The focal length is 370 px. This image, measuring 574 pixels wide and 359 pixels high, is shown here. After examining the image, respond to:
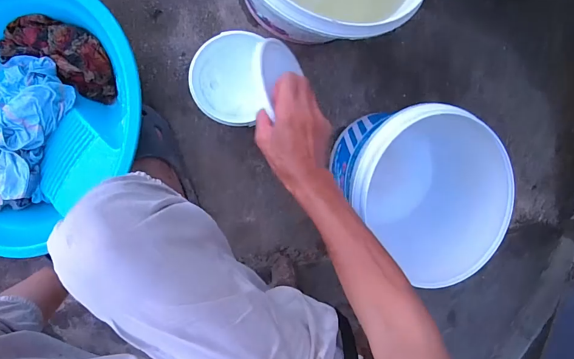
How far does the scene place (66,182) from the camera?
1.765 ft

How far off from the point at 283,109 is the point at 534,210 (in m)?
0.776

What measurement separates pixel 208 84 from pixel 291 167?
11.00 inches

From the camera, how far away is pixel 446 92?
723mm

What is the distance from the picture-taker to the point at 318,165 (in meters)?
0.430

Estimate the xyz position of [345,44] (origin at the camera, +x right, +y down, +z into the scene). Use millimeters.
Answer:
(120, -262, 688)

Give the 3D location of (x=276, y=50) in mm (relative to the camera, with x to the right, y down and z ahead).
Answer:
(-9, -174, 482)

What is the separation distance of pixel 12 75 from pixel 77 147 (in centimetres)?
20.0

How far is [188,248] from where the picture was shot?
1.000 ft

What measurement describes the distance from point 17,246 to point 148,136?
307mm

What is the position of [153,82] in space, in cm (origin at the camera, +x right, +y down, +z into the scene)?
(-23.7, -18.6, 64.6)

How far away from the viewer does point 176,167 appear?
67.5cm

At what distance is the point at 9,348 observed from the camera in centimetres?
32.0

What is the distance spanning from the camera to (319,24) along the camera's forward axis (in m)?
0.427

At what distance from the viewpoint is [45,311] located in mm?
459

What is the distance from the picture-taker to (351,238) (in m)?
0.388
